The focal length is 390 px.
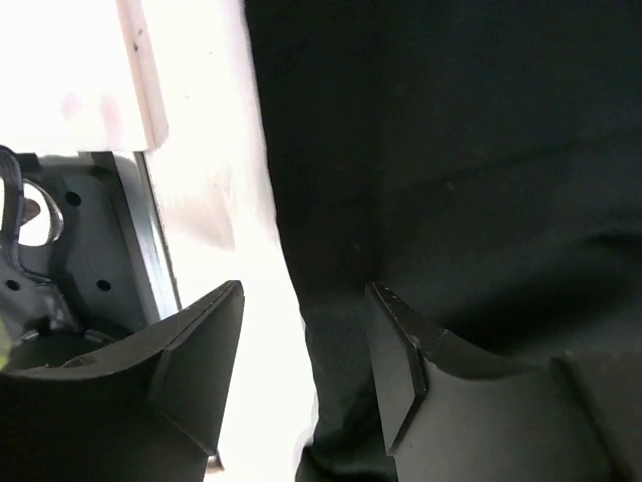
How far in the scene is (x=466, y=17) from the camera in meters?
0.117

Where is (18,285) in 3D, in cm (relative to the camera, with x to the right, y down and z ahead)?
(-13.2, 1.7, 16.8)

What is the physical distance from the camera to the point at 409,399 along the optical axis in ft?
0.267

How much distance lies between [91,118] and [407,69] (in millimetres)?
108

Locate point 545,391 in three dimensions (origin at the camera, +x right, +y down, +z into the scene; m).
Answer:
(0.022, 0.015, 0.039)

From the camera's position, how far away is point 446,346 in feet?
0.271

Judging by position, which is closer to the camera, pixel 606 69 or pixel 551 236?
pixel 606 69

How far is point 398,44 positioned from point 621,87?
74 mm

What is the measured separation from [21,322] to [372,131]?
17.5cm

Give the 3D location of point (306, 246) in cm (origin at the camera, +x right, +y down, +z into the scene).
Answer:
(-0.7, 0.0, 15.8)

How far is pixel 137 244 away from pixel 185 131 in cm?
5.3

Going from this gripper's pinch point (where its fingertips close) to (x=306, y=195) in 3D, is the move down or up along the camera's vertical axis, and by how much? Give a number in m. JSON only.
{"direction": "up", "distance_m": 0.035}

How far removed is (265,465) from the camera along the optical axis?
0.787 ft

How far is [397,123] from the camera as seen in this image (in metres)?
0.133

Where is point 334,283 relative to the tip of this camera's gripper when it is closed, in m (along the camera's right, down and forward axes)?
(0.010, -0.001, 0.016)

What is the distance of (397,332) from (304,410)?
141 mm

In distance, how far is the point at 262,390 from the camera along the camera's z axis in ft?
0.673

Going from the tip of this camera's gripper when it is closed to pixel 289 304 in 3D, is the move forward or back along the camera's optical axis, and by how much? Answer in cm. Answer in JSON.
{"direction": "forward", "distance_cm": 2.6}

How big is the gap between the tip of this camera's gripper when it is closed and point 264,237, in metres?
0.028

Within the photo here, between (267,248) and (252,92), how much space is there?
2.38 inches

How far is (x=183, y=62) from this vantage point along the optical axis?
0.126m

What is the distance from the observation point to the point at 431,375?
6.6 centimetres

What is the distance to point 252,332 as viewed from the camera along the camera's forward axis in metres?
0.185

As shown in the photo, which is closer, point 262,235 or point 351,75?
point 351,75

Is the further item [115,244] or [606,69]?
[115,244]
